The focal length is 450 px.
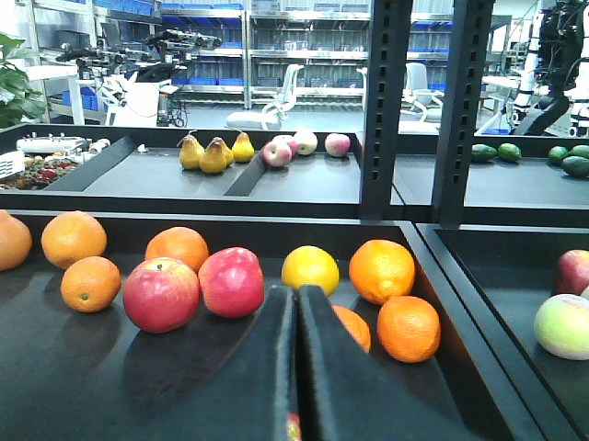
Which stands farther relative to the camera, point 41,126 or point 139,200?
point 41,126

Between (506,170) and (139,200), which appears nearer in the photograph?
(139,200)

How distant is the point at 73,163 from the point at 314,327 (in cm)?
135.1

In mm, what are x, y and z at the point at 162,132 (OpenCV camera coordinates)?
(-441, -248, 1551)

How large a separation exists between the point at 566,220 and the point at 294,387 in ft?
3.020

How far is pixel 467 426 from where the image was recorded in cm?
46.3

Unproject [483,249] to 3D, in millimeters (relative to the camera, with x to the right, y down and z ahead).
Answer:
(328, 75, 791)

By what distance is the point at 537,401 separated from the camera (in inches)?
16.36

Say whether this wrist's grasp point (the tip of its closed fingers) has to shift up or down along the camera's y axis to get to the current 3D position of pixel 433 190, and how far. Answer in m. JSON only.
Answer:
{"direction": "up", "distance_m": 0.058}

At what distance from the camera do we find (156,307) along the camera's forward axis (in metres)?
0.560

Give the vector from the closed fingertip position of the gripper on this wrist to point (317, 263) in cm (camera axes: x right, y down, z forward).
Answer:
(3.4, 5.1, 52.6)

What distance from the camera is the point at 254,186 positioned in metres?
1.207

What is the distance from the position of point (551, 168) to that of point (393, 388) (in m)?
1.614

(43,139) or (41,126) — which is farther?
(41,126)

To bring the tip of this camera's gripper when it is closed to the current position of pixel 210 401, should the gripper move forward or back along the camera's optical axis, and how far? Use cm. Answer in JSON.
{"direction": "back", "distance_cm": 5.3}

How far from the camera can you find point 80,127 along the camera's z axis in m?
1.547

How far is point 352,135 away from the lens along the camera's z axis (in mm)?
1547

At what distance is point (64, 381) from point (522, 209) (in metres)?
0.802

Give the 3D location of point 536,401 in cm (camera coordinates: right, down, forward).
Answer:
(21.9, 17.6, 41.5)

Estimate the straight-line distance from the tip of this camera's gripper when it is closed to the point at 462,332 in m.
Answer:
0.443

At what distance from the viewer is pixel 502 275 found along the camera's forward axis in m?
0.773

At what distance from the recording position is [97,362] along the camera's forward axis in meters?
0.541

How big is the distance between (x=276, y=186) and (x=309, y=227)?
0.425m

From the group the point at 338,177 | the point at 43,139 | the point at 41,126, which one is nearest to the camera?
the point at 338,177

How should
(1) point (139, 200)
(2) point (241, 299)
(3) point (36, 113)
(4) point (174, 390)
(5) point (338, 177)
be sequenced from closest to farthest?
(4) point (174, 390) → (2) point (241, 299) → (1) point (139, 200) → (5) point (338, 177) → (3) point (36, 113)

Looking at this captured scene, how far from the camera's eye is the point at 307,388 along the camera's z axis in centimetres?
8.7

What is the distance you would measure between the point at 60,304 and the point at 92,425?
25.9 centimetres
